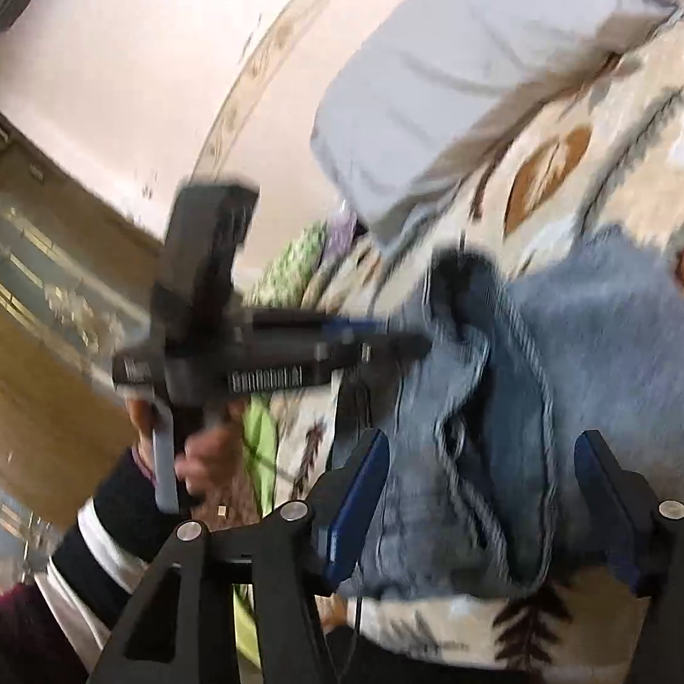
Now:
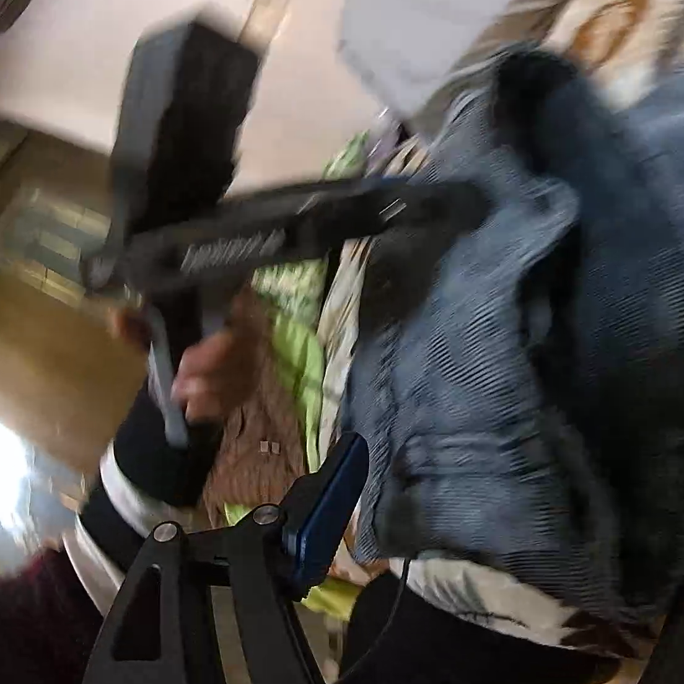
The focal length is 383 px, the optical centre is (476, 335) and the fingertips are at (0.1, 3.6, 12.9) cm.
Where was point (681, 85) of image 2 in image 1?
[585, 260]
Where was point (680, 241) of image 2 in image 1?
[543, 395]
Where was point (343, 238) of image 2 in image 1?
[333, 369]
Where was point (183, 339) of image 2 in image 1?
[186, 427]
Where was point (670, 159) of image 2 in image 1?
[557, 324]
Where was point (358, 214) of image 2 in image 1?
[346, 356]
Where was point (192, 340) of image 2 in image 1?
[194, 429]
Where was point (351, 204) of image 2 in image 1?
[344, 349]
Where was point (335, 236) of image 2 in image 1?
[328, 369]
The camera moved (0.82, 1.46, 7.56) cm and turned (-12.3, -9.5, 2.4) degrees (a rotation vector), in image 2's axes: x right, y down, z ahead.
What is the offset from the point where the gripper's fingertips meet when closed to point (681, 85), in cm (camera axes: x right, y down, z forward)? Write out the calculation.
Match in image 1: (585, 260)
Lens distortion: too large to triangulate
Depth ≈ 12.1 cm
Right of the camera ≈ 8.8 cm
Down from the camera ≈ -10.7 cm
Offset = (right, down, depth) − fingertips = (8.8, -10.7, 12.1) − (0.1, 3.6, 12.9) = (8.7, -14.3, -0.8) cm
Is that point where the fingertips would close? no
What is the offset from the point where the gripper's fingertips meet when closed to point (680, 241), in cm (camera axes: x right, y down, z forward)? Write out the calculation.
Match in image 1: (543, 395)
Lens distortion: too large to triangulate
Depth ≈ 10.9 cm
Right of the camera ≈ 6.6 cm
Down from the camera ≈ -3.0 cm
Offset = (right, down, depth) − fingertips = (6.6, -3.0, 10.9) − (0.1, 3.6, 12.9) = (6.5, -6.6, -2.0) cm
Is that point where the fingertips would close? no
